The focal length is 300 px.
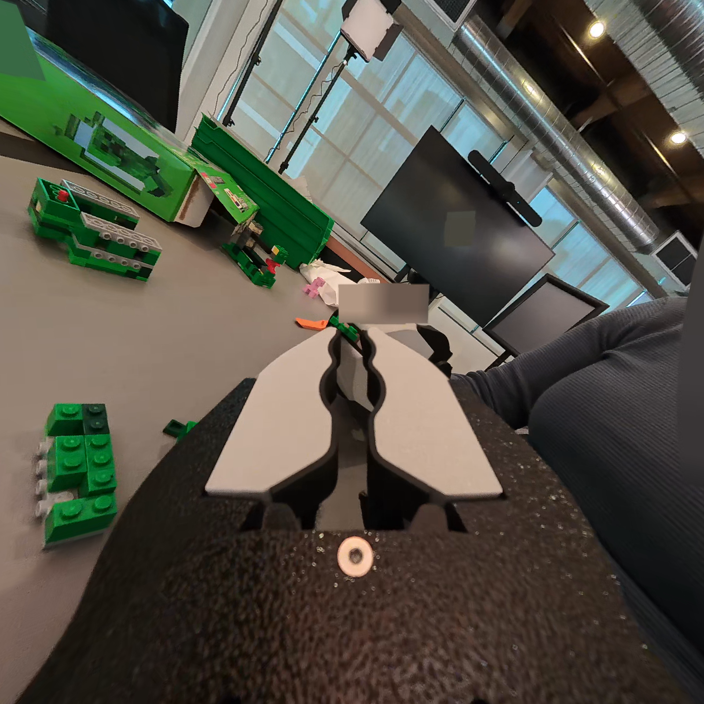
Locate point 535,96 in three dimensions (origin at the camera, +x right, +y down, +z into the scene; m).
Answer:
(1.795, -2.503, 2.895)

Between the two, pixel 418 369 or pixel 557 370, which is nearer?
pixel 418 369

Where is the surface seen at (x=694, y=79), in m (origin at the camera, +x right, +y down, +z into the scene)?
(2.072, -1.653, 1.788)

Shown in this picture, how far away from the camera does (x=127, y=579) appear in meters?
0.050

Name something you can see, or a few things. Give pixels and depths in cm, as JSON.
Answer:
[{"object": "green bin", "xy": [266, 198], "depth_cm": 56.7}, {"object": "green brick block", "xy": [80, 468], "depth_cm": 10.4}, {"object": "green-and-grey lego build", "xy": [95, 228], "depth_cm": 20.1}, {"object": "grey table", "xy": [114, 343], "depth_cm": 17.8}, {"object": "green box", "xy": [114, 152], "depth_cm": 33.1}]

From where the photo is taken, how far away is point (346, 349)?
0.159 m

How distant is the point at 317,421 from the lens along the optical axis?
8.0 cm

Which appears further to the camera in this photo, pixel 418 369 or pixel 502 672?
pixel 418 369

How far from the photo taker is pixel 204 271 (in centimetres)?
33.6

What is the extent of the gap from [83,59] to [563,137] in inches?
153.05

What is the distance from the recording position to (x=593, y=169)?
311.4 centimetres

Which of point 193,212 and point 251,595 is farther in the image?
point 193,212

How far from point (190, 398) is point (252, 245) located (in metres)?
0.325

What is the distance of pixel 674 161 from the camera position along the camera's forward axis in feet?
9.049

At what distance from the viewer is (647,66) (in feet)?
6.236

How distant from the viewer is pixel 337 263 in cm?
87.4

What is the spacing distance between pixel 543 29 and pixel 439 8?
118.2 centimetres

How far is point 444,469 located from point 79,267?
271mm
